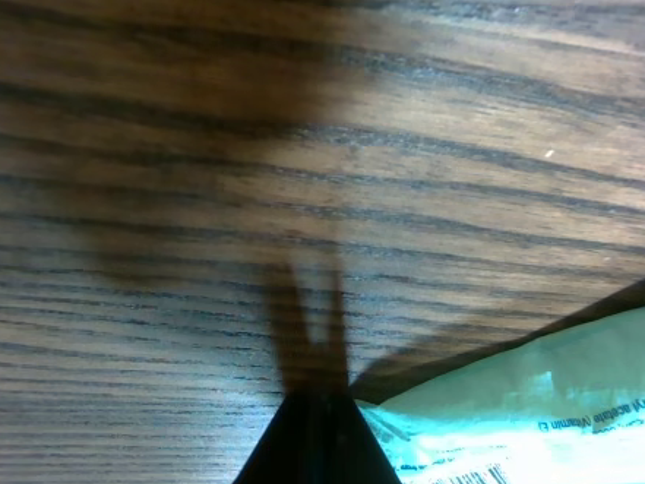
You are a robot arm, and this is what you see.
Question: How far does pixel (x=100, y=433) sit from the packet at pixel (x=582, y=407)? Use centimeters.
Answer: Approximately 9.4 cm.

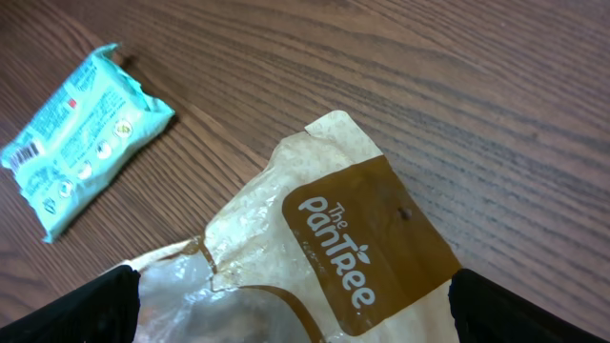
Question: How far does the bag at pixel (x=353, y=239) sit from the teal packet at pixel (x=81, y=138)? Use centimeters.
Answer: Approximately 18.9 cm.

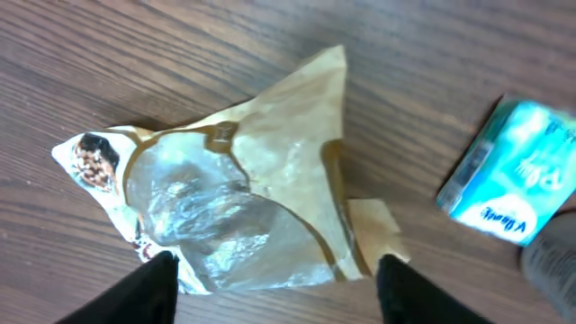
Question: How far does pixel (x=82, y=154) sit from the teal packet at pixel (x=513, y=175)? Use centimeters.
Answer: Approximately 24.6 cm.

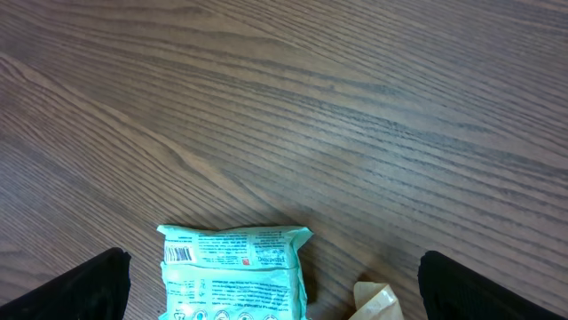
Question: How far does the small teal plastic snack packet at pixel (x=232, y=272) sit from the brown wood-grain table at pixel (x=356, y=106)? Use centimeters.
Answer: Approximately 15.8 cm.

